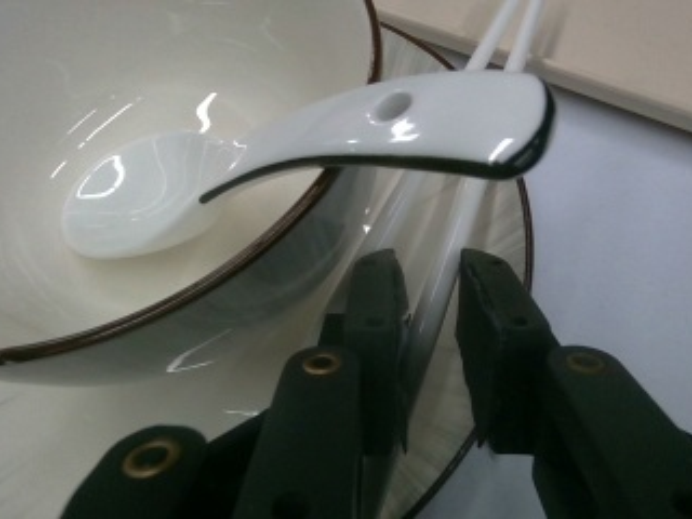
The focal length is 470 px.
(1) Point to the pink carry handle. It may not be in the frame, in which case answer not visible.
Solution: not visible
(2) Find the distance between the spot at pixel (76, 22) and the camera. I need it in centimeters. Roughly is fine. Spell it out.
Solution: Thirteen centimetres.
